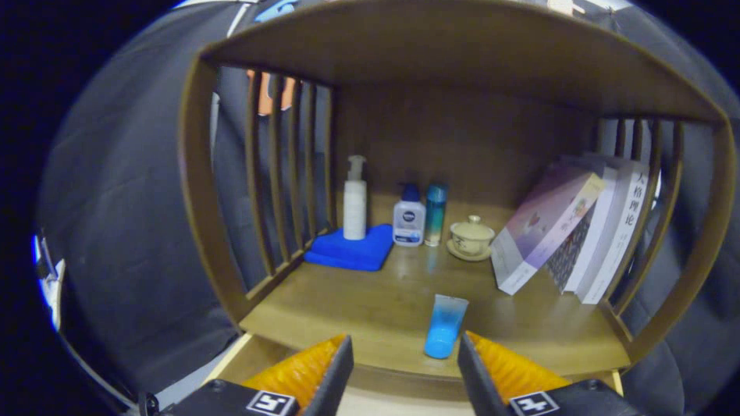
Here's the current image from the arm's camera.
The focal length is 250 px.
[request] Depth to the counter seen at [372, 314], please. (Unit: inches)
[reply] 11.7in
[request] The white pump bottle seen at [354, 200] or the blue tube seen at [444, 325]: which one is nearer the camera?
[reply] The blue tube
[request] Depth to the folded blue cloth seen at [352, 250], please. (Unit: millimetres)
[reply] 419mm
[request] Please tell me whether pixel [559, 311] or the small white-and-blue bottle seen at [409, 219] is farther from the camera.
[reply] The small white-and-blue bottle seen at [409, 219]
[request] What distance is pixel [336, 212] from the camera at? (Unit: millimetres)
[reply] 557mm
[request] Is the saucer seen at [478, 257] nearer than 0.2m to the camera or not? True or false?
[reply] False
